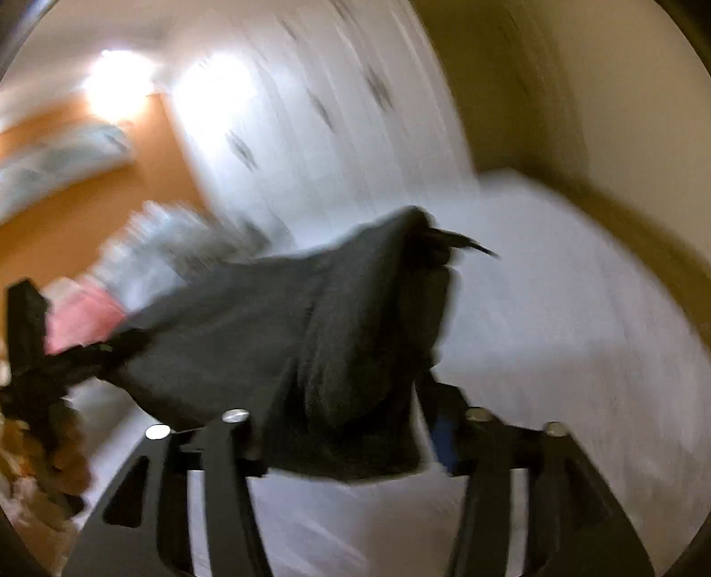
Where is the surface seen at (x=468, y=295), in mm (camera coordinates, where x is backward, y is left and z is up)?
(-501, -216, -13)

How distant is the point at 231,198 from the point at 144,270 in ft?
4.733

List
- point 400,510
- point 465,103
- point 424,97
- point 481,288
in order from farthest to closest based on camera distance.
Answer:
point 465,103 → point 424,97 → point 481,288 → point 400,510

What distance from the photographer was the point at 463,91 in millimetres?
2682

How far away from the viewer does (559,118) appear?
1744mm

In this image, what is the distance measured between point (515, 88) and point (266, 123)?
3.003m

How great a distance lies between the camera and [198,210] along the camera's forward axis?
6.901ft

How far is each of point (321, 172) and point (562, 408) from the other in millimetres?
2082

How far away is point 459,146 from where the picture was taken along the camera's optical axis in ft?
5.378

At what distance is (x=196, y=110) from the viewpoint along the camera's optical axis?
5.870 feet

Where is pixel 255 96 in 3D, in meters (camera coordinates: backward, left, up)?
(-1.679, 0.779, 1.498)

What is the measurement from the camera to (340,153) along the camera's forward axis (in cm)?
185.9

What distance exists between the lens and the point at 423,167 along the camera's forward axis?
1.792m

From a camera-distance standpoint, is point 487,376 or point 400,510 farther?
point 487,376

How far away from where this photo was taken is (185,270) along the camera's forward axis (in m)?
1.103

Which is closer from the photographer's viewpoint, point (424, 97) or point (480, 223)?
point (480, 223)

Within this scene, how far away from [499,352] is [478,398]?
8.7 cm

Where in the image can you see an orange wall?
[110,190]

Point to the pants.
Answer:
[290, 325]
